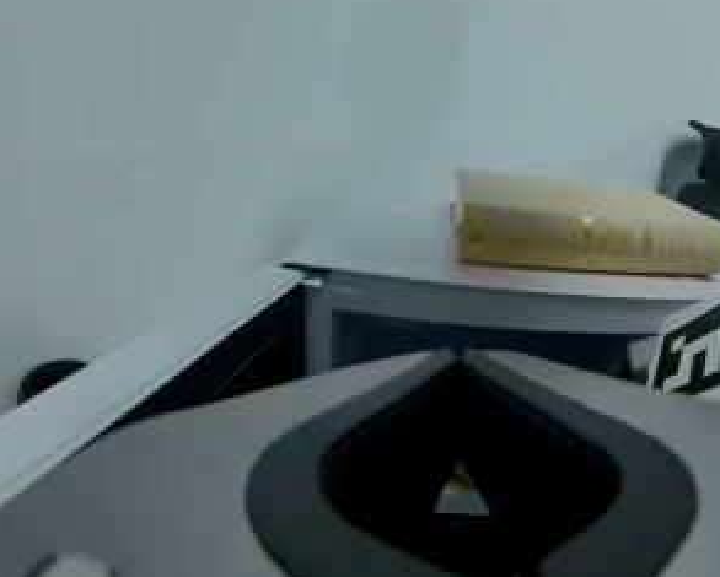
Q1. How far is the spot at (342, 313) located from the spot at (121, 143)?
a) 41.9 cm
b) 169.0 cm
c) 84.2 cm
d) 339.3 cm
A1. c) 84.2 cm

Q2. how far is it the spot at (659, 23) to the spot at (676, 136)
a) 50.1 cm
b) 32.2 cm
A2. b) 32.2 cm

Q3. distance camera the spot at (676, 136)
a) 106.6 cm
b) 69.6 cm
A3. b) 69.6 cm

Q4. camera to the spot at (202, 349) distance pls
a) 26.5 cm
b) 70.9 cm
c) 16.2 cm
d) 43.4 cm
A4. c) 16.2 cm

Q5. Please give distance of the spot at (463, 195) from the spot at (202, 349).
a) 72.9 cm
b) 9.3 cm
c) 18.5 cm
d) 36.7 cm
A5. c) 18.5 cm

